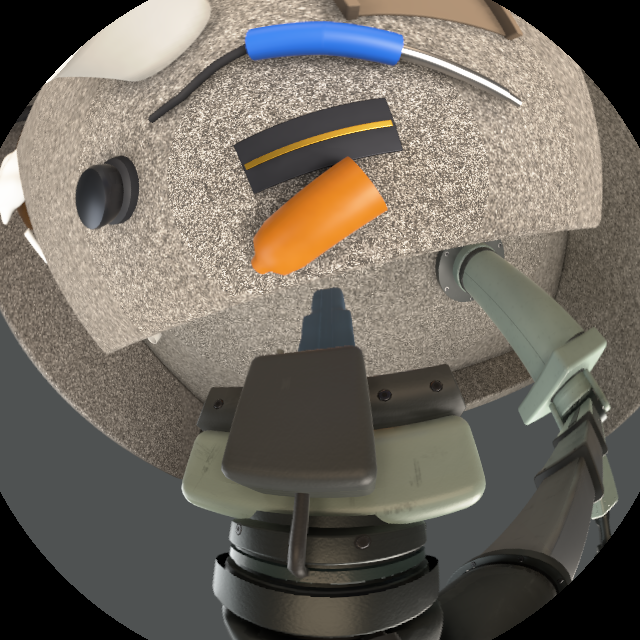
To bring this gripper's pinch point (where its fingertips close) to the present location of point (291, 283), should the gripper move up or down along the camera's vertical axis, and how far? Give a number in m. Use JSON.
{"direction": "up", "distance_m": 0.040}

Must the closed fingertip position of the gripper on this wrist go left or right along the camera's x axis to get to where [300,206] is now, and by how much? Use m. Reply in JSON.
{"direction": "left", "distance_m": 0.025}

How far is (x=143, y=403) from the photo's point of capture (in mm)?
1324

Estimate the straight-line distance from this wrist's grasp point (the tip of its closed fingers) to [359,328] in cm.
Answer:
120.8

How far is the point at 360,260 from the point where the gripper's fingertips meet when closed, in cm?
14.0

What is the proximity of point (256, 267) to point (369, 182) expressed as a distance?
151mm

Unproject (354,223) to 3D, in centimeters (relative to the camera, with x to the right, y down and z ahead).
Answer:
(3.2, -9.0, 18.9)

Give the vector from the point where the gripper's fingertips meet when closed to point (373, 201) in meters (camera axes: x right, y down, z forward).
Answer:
(0.040, -0.093, 0.012)

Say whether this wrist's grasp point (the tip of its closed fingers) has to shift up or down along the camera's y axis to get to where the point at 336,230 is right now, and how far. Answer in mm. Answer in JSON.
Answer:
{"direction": "up", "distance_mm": 72}

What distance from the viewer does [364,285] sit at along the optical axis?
1.16 m

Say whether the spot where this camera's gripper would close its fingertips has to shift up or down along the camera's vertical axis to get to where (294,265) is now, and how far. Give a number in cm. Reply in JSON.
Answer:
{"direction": "up", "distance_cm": 4.5}

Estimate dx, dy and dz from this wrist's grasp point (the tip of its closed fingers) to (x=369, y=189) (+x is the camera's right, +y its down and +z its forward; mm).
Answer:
(35, -100, 3)

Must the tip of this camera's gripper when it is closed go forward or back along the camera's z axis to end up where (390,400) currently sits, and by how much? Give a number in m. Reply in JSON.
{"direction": "back", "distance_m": 0.095}

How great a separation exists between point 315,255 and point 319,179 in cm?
7.7

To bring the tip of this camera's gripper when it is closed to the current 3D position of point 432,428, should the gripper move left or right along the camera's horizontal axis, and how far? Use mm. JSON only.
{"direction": "right", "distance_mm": 24}

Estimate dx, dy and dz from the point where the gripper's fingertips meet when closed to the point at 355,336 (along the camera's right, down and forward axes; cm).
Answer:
(21.9, 11.6, 122.3)

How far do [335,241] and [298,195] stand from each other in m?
0.06

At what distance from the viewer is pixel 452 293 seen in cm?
110.3

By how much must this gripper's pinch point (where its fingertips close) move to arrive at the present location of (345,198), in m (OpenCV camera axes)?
(0.014, -0.094, 0.010)

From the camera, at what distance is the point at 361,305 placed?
1.24 meters
